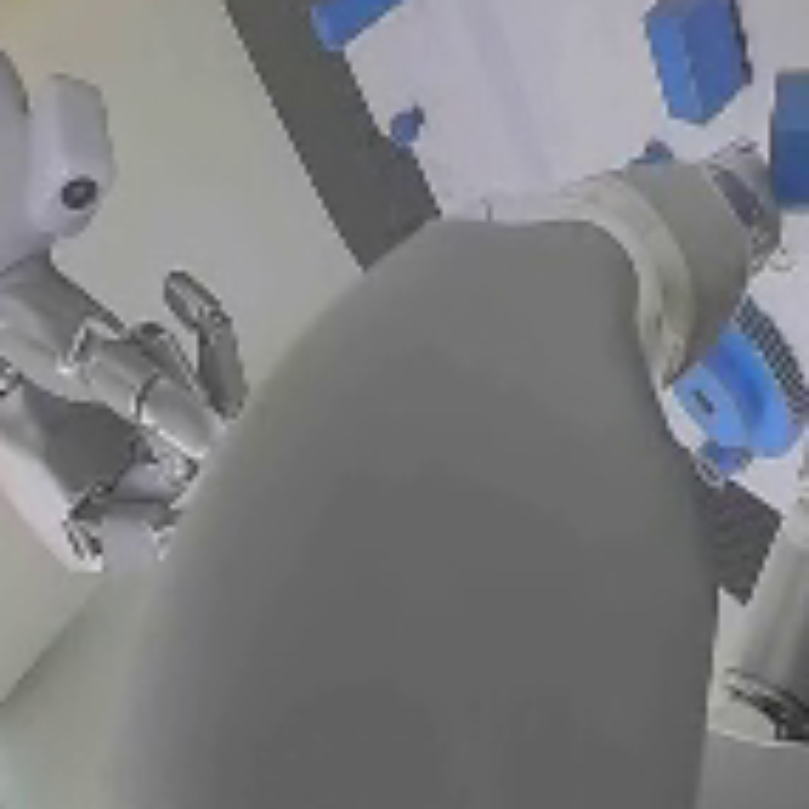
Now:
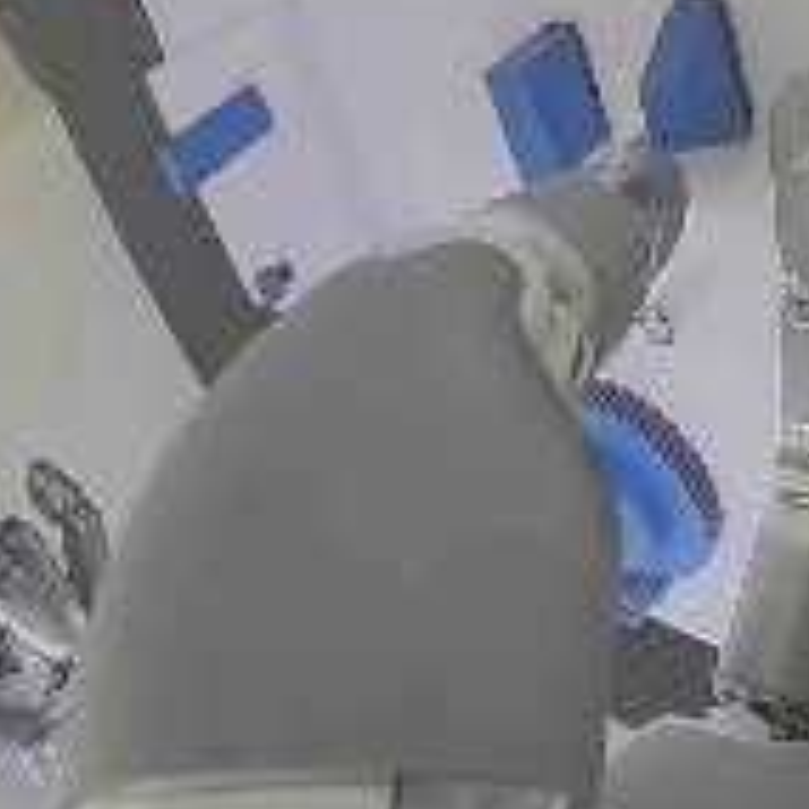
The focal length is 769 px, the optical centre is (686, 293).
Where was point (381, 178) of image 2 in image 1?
[524, 57]
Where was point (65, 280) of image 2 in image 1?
[175, 71]
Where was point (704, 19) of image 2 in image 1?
out of view
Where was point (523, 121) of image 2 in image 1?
[675, 64]
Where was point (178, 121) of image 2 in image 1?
out of view
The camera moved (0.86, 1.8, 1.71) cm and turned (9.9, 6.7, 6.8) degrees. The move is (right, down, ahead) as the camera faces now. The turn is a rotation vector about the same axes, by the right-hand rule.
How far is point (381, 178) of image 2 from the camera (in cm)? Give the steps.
Same point in image 1: (524, 57)
Lens distortion: too large to triangulate
Depth by eye ≈ 23.5 cm
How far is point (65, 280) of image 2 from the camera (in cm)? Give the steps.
Same point in image 1: (175, 71)
Lens distortion: too large to triangulate
Depth by eye ≈ 120.2 cm
